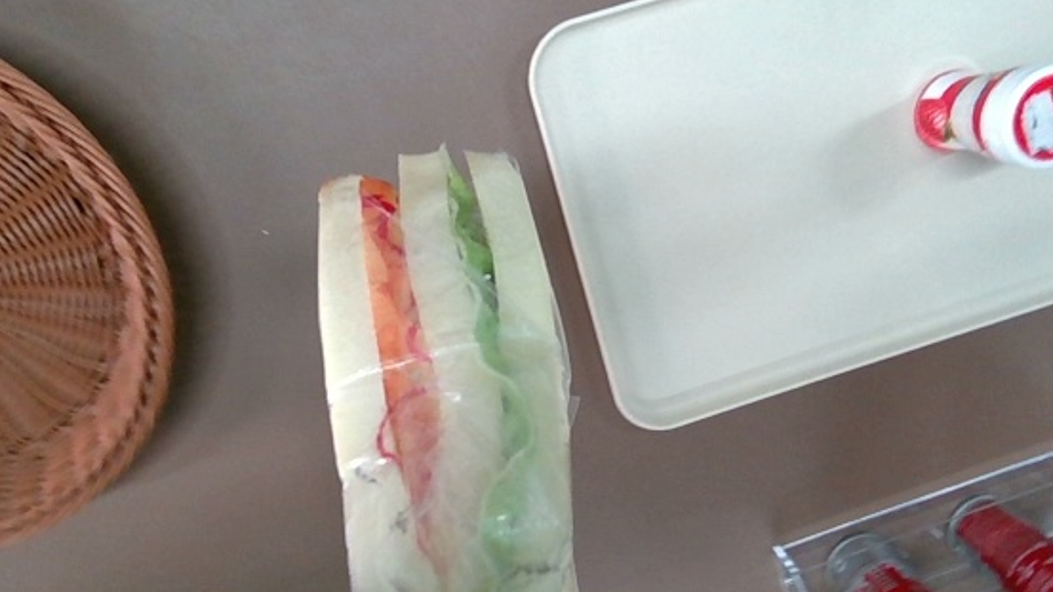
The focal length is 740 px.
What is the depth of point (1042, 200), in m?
0.486
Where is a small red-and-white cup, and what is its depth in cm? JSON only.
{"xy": [1006, 113], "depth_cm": 38.1}
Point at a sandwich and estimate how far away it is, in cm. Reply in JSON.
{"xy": [444, 461], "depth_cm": 12.1}
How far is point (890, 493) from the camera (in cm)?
53.6
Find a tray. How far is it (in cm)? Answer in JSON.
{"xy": [762, 254], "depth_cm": 47.2}
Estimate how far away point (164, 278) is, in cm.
38.3
